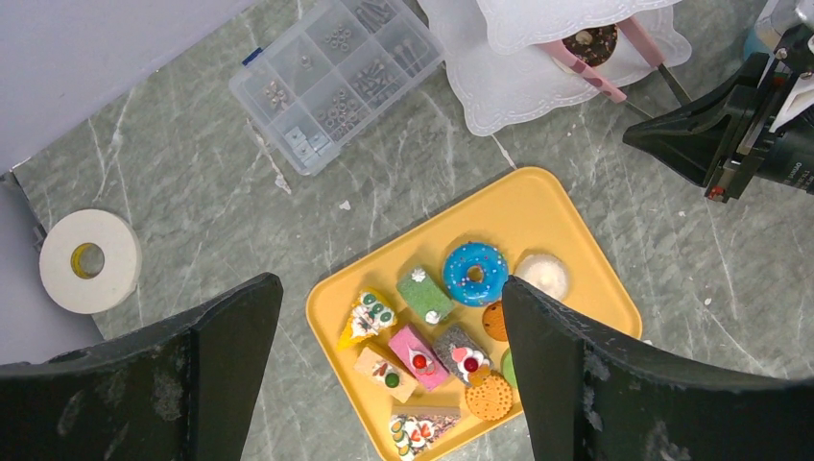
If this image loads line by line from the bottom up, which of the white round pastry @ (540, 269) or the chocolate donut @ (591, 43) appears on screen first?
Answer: The white round pastry.
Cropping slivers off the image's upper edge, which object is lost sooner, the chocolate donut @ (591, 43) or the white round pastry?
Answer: The chocolate donut.
